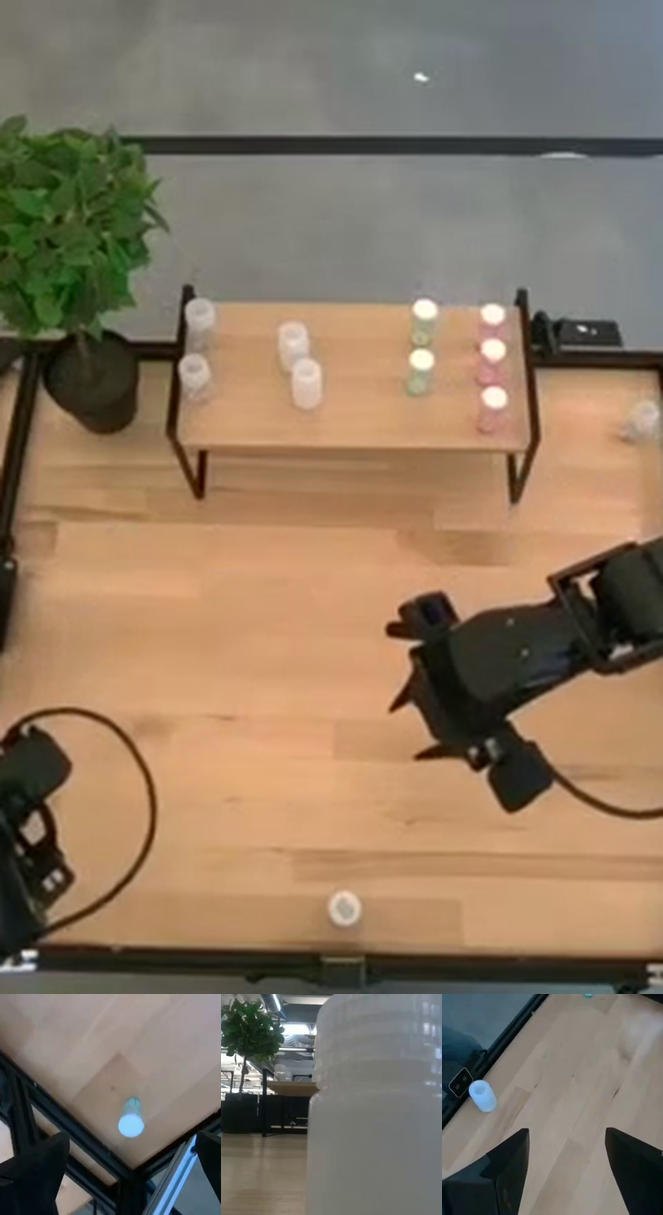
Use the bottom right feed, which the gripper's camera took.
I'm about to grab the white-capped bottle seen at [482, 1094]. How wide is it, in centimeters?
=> 3.2cm
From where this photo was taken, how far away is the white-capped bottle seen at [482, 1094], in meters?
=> 0.297m
